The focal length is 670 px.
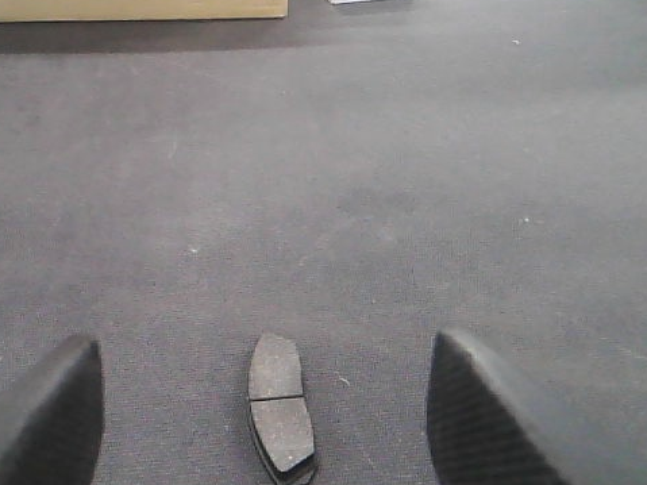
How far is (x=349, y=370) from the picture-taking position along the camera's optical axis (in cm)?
43.5

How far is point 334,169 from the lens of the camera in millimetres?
633

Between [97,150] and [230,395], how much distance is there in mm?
346

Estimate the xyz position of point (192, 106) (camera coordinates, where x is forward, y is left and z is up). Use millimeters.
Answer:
(737, 147, 154)

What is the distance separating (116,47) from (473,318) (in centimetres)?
62.9

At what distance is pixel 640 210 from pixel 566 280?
0.130 m

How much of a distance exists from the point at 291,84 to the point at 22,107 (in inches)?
12.18

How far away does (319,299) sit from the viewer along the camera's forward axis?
48.7cm

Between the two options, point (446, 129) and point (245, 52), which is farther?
point (245, 52)

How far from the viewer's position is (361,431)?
15.71 inches

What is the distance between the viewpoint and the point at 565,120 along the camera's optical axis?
2.371ft

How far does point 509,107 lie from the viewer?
74.8 cm

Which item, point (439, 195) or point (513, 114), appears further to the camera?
point (513, 114)

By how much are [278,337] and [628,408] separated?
214mm

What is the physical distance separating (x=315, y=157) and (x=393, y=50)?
0.299 meters

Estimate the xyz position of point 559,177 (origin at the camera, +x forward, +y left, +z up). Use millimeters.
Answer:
(632, -216, 60)

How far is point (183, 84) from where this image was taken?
2.572 feet

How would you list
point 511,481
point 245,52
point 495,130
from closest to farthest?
1. point 511,481
2. point 495,130
3. point 245,52

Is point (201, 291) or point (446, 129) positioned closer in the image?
point (201, 291)

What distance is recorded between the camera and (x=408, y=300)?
49.0 centimetres

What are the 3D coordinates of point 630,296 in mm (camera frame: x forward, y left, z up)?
(502, -218, -38)

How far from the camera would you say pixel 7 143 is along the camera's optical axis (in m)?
0.656

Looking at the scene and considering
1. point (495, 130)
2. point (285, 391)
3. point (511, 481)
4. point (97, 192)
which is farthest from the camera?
point (495, 130)
